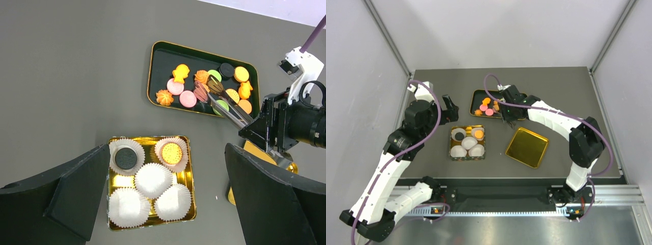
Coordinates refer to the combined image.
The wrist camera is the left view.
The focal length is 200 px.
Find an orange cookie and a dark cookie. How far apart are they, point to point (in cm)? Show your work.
Orange cookie: pixel (171, 152), depth ≈ 44.4 cm
Dark cookie: pixel (126, 158), depth ≈ 41.2 cm
Difference in the image plane ≈ 9.6 cm
Depth difference = 44.4 − 41.2 = 3.2 cm
Total distance = √(difference in the image plane² + depth difference²) = √(9.6² + 3.2²) = 10.1 cm
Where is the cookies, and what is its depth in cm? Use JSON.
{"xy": [203, 84], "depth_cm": 51.9}
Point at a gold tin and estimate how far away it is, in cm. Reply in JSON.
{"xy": [120, 181], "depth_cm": 40.2}
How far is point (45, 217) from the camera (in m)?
0.07
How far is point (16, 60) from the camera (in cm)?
42.6
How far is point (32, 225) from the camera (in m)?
0.07
